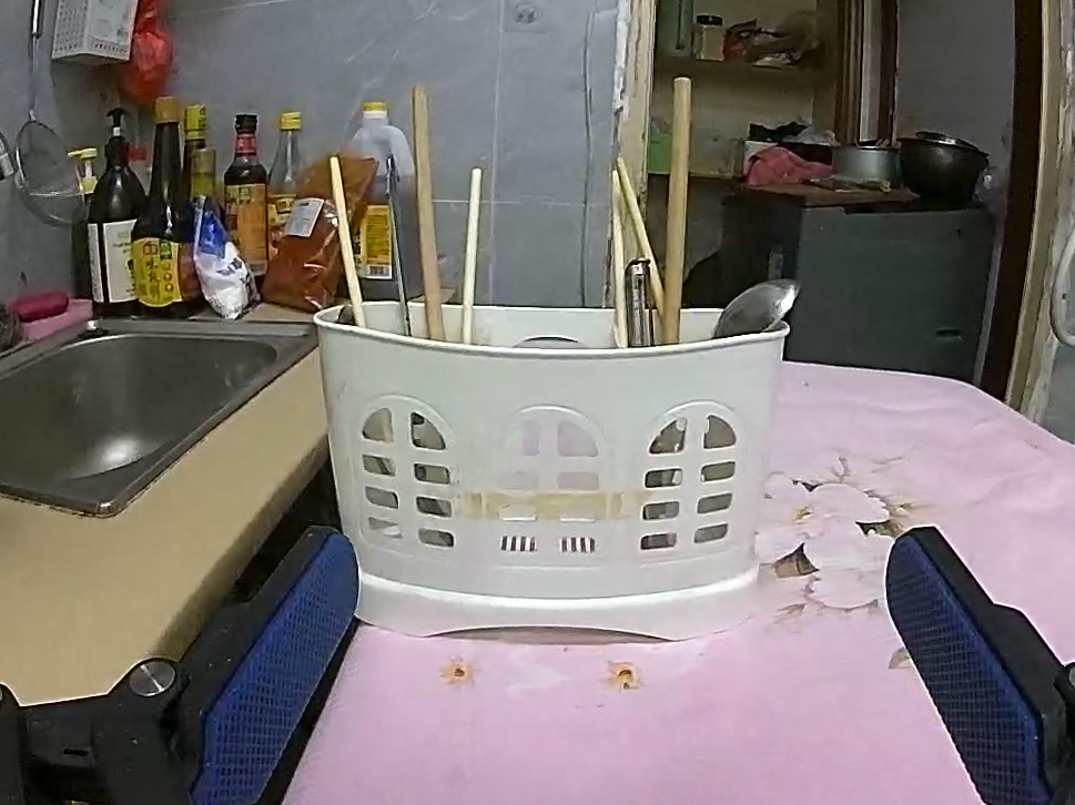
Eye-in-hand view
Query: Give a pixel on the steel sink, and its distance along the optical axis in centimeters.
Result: (91, 407), 60.5 centimeters
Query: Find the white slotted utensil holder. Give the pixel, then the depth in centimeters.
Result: (551, 474), 23.9 centimeters
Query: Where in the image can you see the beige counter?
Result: (91, 595)
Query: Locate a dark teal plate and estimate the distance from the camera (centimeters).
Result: There isn't a dark teal plate in this view.
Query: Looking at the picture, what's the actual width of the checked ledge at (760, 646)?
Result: I can't see the checked ledge here.
